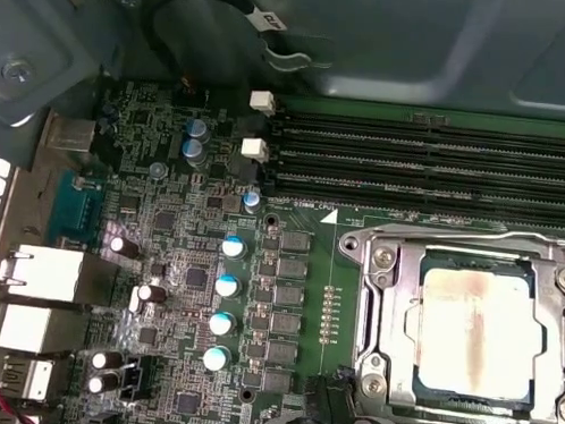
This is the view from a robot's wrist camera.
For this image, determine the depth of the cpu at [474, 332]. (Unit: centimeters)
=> It's about 15.8 centimeters away.
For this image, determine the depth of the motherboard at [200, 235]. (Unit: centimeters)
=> It's about 18.2 centimeters away.
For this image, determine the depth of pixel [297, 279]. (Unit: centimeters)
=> It's about 17.2 centimeters away.
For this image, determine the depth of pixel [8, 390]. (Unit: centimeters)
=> It's about 15.5 centimeters away.
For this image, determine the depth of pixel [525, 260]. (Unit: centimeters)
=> It's about 16.6 centimeters away.
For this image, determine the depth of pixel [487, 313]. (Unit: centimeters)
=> It's about 15.9 centimeters away.
